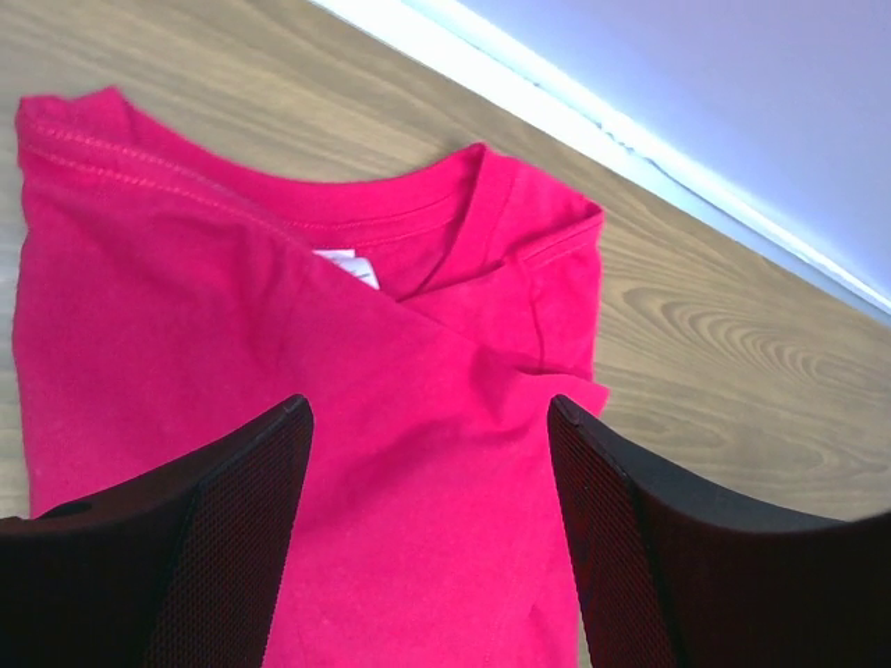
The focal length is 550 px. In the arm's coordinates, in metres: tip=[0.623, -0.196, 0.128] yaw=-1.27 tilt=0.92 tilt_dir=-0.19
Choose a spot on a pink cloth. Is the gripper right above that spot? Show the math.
Pink cloth: pixel (181, 306)
Spot straight below the gripper: (327, 371)
Offset right in the picture ≈ -0.052 m
Offset up in the picture ≈ 0.028 m
Picture right, in the arm's axes = (cos(yaw), sin(yaw)) = (cos(-1.27), sin(-1.27)) = (0.296, -0.955)
Picture up, in the arm's axes = (-sin(yaw), cos(yaw)) = (0.955, 0.296)
Move = offset right × picture right + offset up × picture up = -0.052 × (0.296, -0.955) + 0.028 × (0.955, 0.296) = (0.011, 0.058) m
Target = tip + move = (0.623, -0.196) + (0.011, 0.058) = (0.634, -0.138) m
Length of the move = √(0.011² + 0.058²) = 0.059 m
Lined up (within 0.02 m)? 0.059 ≥ 0.02, so no
